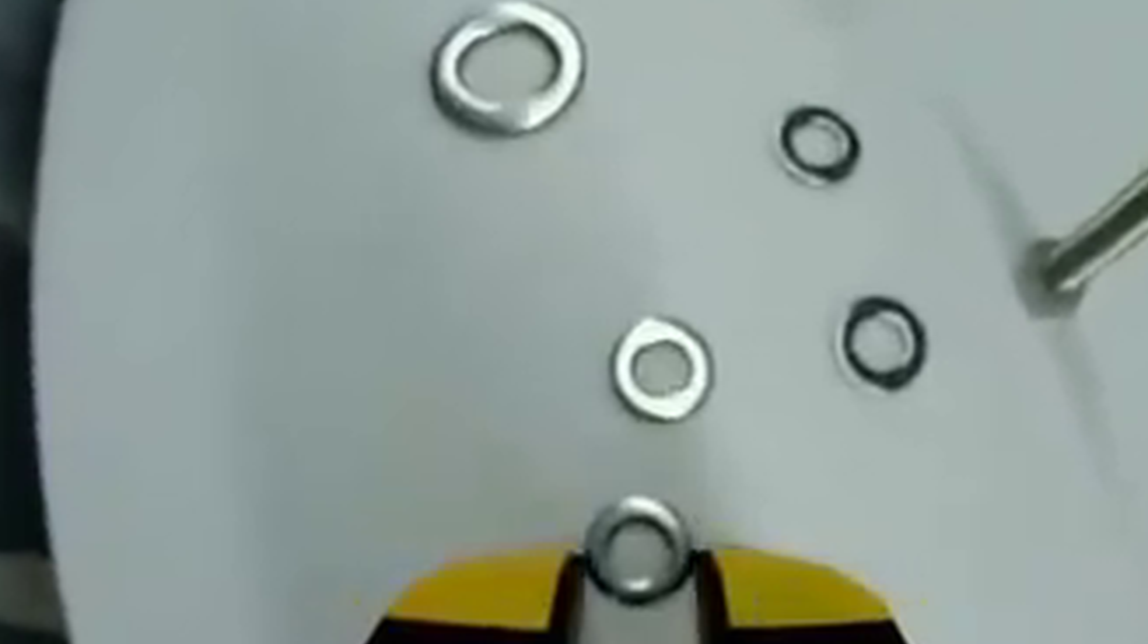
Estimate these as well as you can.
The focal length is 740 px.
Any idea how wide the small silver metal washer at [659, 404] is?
1.8 cm.
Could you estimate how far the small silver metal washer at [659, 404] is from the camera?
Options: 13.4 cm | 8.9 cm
13.4 cm
